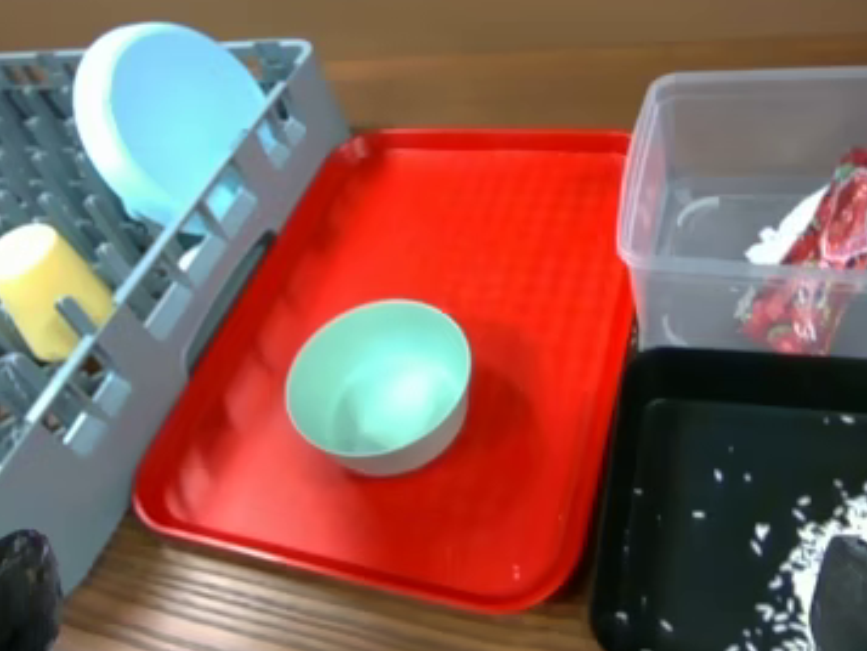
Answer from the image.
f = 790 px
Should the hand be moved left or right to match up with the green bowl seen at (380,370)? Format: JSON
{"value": "left"}
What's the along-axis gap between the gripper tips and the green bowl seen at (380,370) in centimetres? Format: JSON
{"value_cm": 39.3}
